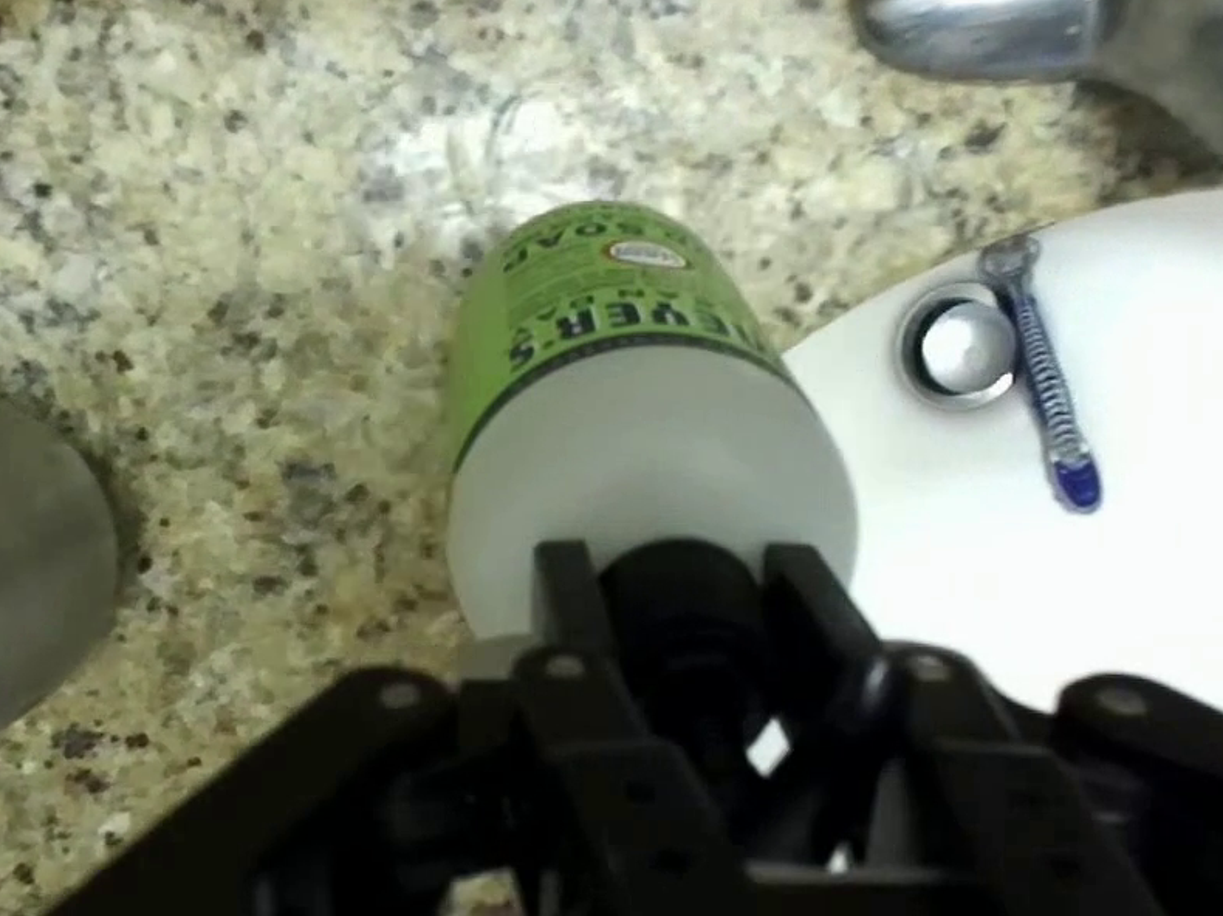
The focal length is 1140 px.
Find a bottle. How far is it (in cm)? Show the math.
Position in the image: (640, 437)
Endpoints: (451, 434), (792, 379)
Span in pixels = sqrt((792 - 451)^2 + (434 - 379)^2) = 345 px
Real span: about 5.6 cm
Distance from the camera = focal length * real span / span in pixels = 1140 * 5.6 / 345 = 18.5 cm
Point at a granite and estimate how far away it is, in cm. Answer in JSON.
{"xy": [116, 194], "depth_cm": 31.0}
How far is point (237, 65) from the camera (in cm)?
30.4
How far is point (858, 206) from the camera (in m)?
0.31
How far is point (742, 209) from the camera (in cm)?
31.2
